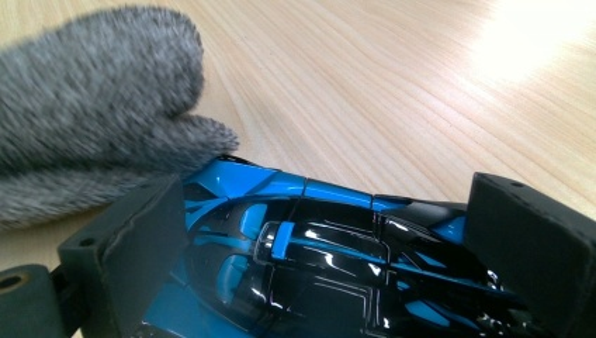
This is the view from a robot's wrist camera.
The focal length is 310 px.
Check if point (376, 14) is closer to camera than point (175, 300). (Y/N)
N
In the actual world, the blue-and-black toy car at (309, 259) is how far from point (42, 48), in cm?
10.7 cm
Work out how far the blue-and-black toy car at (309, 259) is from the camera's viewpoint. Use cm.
8.1 cm
